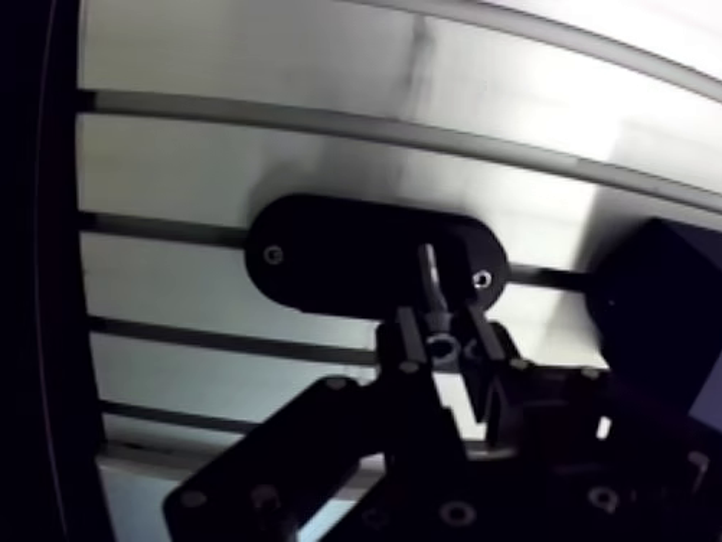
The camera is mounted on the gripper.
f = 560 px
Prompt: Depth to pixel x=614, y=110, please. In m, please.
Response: About 0.20 m from the camera.

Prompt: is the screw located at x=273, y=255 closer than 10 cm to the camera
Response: No.

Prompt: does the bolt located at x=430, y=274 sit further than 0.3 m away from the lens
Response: No.

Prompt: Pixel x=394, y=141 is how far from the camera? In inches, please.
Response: 8 in from the camera.

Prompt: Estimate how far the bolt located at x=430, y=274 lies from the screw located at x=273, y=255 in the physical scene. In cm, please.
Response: approx 6 cm

